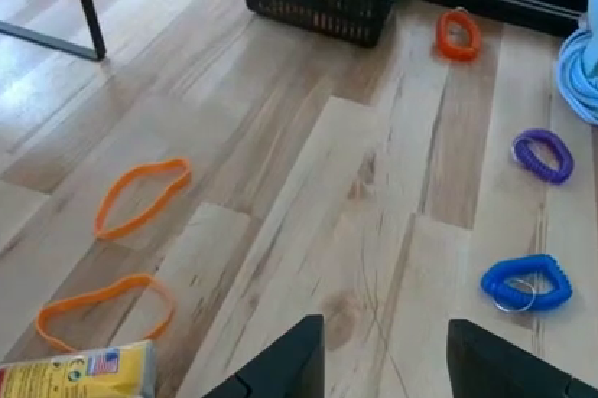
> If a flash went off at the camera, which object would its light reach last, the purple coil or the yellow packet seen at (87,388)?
the purple coil
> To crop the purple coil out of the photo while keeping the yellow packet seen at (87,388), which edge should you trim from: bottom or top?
top
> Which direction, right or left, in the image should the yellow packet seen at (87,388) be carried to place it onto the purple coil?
right
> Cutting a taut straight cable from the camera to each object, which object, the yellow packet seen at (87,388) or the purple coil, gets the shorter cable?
the yellow packet
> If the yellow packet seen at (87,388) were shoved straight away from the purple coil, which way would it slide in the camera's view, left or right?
left
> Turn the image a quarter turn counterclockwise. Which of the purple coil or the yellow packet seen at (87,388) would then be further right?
the yellow packet
